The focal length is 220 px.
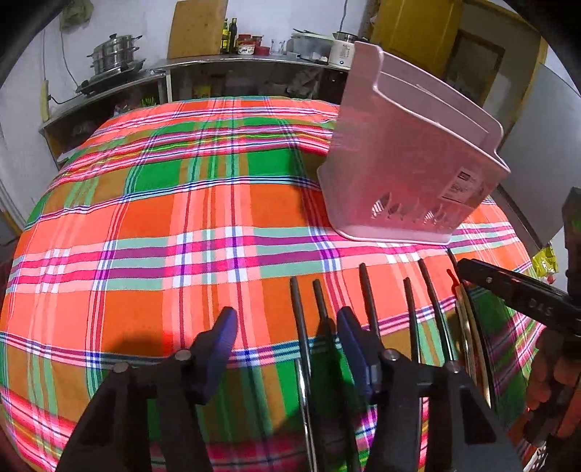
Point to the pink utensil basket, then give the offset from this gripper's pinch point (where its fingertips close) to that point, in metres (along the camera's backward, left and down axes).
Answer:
(410, 170), offset (0.009, -0.079, -0.089)

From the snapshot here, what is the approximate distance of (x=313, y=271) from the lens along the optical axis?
0.149 metres

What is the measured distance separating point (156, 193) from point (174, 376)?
0.518ft

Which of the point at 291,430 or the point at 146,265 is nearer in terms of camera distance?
the point at 291,430

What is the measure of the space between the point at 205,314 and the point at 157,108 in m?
0.417

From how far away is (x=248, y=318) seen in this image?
0.407 feet

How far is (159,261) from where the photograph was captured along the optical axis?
132 millimetres

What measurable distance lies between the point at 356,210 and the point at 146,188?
180 mm

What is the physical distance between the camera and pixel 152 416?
80 millimetres

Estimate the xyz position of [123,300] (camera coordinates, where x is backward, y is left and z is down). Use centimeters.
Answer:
(-11.2, 10.6, 3.0)

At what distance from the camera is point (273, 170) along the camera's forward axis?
0.195 metres

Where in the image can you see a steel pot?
(112,54)

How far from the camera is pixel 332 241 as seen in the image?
0.548 feet

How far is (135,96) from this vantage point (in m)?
0.672

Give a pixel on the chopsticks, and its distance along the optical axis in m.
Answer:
[367,294], 0.144 m

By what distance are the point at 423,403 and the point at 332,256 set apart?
126 millimetres

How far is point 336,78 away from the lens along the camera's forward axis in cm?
114.1

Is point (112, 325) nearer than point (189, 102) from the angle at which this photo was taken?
Yes

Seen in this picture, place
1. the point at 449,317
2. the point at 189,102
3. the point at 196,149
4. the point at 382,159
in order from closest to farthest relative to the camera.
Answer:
the point at 382,159, the point at 449,317, the point at 196,149, the point at 189,102

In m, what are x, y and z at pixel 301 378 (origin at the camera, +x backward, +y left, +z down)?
(-0.110, -0.008, 0.069)
